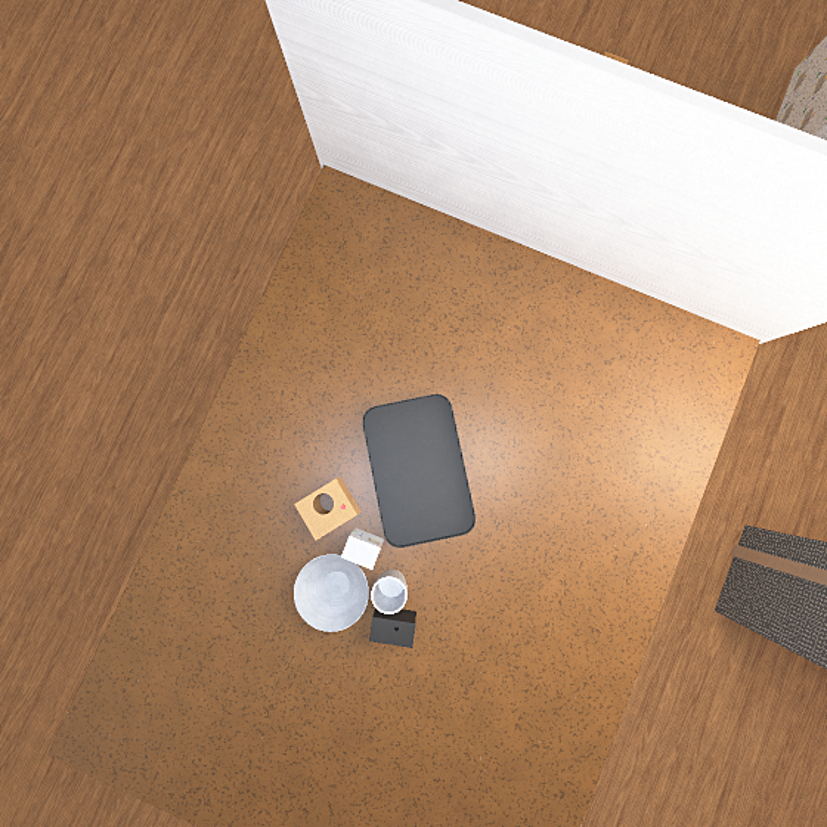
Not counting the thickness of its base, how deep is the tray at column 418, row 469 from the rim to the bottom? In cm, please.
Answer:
about 2.3 centimetres
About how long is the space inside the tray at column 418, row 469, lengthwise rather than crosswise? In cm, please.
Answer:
about 31.8 centimetres
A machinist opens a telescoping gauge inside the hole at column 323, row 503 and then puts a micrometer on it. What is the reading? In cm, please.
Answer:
about 4.5 centimetres
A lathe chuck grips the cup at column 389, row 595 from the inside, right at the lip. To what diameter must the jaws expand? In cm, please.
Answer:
about 6.7 centimetres
